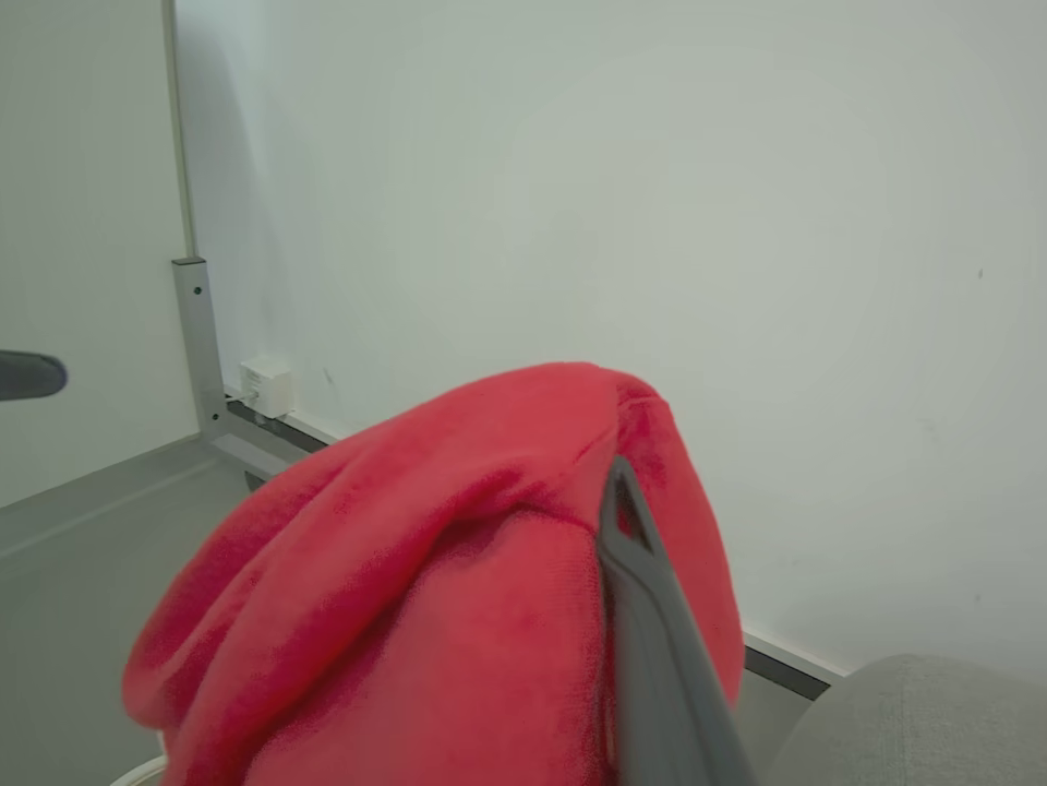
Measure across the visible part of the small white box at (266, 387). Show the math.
Physical span ≈ 11.4 cm
Opposite edges: (266, 355), (266, 416)
Span in pixels = 416 − 355 = 61 px
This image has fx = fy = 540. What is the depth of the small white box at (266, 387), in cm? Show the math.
Distance from the camera = focal length × physical span ÷ span in pixels = 540 × 11.4 ÷ 61 = 100.9 cm
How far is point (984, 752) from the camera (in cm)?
33.6
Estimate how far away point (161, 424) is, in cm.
83.5
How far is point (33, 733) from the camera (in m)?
0.528
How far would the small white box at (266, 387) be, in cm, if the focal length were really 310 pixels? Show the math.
Distance from the camera = focal length × physical span ÷ span in pixels = 310 × 11.4 ÷ 61 = 57.9 cm
